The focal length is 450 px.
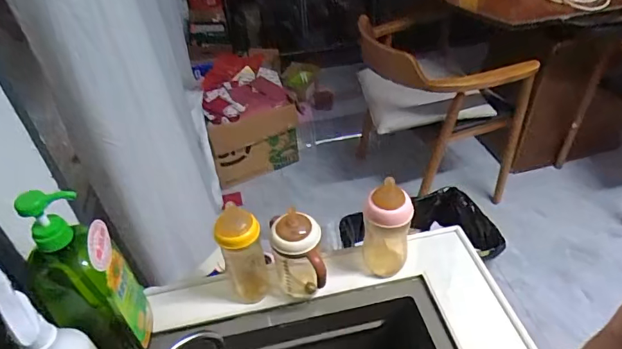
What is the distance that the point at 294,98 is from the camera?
2.156 metres

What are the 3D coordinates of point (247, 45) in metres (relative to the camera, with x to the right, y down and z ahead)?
(-0.352, -0.709, 2.467)

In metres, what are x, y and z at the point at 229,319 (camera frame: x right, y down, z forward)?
(-0.120, 0.214, 0.659)

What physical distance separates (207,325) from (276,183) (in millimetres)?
1343

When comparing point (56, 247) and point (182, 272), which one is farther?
point (182, 272)

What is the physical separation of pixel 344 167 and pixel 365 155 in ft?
0.384

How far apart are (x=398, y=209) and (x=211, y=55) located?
1918mm

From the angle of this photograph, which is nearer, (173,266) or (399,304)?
(399,304)

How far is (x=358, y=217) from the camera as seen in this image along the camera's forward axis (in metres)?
0.913

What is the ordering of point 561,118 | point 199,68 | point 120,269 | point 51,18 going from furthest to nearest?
point 199,68, point 561,118, point 51,18, point 120,269

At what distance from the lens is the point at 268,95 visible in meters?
1.999

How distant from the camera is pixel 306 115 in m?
2.212

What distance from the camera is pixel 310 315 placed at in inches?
26.05

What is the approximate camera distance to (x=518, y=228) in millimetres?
1688

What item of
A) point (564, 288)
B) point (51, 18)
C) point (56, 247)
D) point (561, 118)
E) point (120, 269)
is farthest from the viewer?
point (561, 118)

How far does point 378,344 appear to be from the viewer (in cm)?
71.0

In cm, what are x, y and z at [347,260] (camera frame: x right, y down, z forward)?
(5.7, 13.5, 70.3)

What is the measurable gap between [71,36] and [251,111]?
1277mm

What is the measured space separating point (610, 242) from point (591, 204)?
160 millimetres

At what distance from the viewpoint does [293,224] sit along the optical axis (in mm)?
605

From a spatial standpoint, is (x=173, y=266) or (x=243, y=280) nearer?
(x=243, y=280)

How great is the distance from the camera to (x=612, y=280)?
161.7cm

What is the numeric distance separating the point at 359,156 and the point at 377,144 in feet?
0.344
